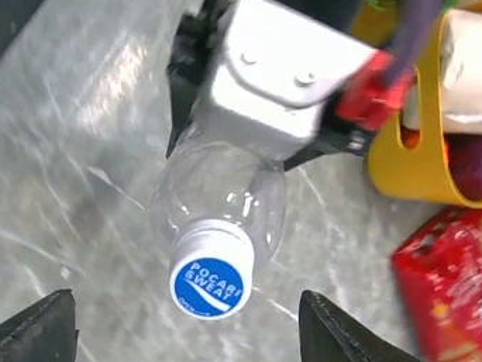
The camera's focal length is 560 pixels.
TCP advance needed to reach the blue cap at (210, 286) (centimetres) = 3.2
